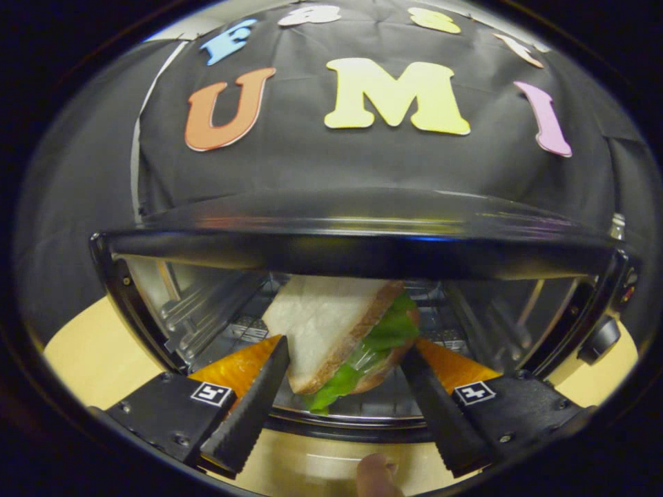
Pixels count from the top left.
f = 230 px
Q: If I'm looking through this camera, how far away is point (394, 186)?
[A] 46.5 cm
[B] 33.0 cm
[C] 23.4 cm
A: A
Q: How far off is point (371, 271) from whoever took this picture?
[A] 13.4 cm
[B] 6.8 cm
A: B
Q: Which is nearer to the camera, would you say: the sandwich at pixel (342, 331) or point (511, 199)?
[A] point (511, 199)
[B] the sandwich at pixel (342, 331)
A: B
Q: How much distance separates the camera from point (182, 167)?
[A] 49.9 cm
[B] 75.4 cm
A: A
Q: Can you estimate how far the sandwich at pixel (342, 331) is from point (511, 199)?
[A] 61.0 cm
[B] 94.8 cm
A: A
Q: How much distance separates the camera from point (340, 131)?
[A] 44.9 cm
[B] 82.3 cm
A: A
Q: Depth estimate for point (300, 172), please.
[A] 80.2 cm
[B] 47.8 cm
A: B
